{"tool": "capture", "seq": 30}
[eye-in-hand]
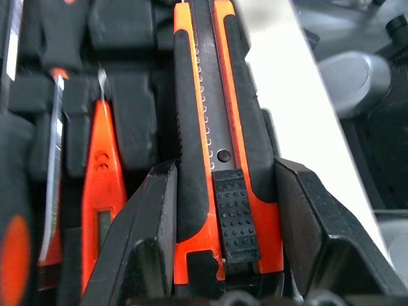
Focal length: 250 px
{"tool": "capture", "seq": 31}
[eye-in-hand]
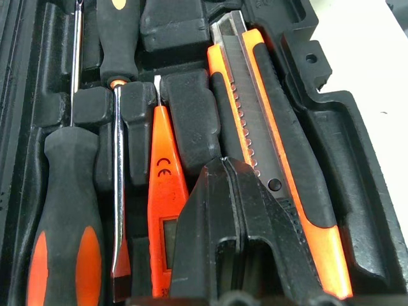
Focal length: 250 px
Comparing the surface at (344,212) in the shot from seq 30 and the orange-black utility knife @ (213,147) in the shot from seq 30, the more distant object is the orange-black utility knife @ (213,147) in the shot from seq 30.
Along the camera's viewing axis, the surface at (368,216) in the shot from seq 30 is 14 cm out.
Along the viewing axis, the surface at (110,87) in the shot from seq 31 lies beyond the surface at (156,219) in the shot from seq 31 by 3 cm.
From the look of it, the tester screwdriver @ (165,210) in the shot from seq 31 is 10 cm from the camera.
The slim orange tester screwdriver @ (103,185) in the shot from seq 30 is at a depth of 10 cm.
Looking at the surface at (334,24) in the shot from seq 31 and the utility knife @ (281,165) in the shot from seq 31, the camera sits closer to the utility knife @ (281,165) in the shot from seq 31.
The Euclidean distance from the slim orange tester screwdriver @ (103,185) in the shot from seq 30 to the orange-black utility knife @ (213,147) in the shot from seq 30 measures 5 cm.
